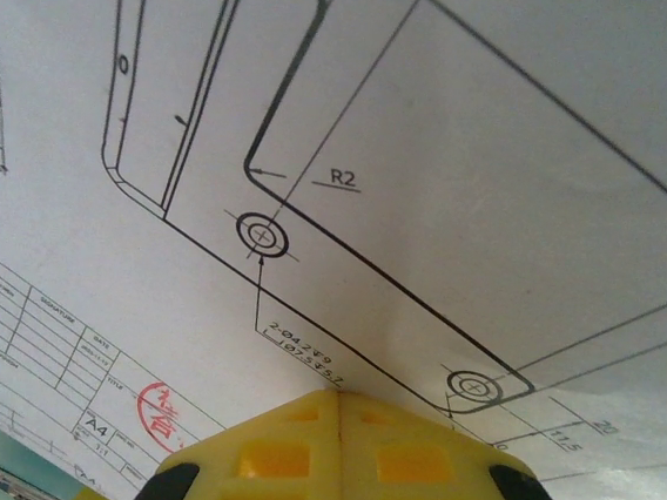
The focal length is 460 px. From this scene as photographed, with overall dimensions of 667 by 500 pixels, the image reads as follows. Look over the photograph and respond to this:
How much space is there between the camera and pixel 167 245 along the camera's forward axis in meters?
0.080

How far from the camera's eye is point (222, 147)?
0.065 metres

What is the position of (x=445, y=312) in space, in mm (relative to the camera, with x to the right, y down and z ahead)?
(17, 9, 70)

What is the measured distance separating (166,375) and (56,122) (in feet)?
0.197

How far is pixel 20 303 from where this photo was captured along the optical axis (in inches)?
4.27

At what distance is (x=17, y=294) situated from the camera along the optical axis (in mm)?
107

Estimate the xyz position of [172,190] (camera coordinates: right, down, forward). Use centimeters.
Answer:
(-2.5, -0.9, 7.2)

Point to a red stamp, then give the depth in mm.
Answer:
(162, 416), 119 mm

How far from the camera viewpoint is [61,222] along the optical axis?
8.6 centimetres

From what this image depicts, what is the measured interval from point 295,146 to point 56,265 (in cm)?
6.4

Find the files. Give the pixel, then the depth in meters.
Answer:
(456, 132), 0.053 meters

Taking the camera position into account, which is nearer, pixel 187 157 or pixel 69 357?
pixel 187 157

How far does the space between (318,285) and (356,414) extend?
0.077ft

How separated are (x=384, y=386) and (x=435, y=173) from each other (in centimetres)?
4.4

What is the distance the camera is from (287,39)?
5.3 cm

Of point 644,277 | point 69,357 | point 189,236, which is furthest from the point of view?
point 69,357

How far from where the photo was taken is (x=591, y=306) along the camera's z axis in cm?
6.1

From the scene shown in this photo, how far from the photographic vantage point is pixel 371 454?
0.067 metres

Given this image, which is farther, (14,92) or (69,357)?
(69,357)
